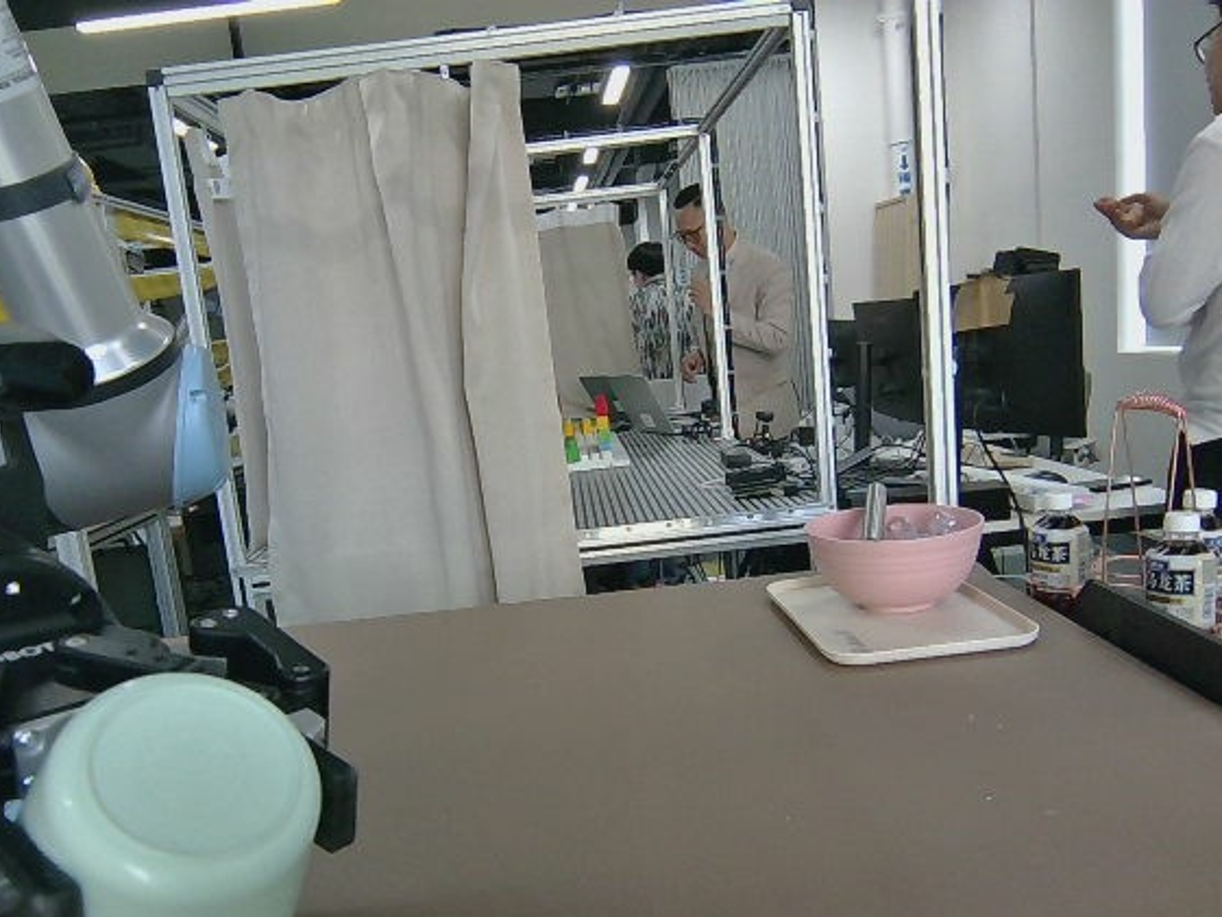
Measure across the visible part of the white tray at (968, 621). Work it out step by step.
True size ≈ 25.8 cm
Edges: (790, 617), (1037, 631)
Size in pixels = √((1037 - 790)² + (631 - 617)²) = 247 px
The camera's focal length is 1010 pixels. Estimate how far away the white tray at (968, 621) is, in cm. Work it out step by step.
Distance = focal length × true size / size in pixels = 1010 × 25.8 / 247 = 105.5 cm
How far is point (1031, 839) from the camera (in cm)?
65.5
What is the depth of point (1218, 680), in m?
0.822
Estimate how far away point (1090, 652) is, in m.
0.963
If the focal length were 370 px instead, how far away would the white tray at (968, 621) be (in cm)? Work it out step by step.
Distance = focal length × true size / size in pixels = 370 × 25.8 / 247 = 38.6 cm
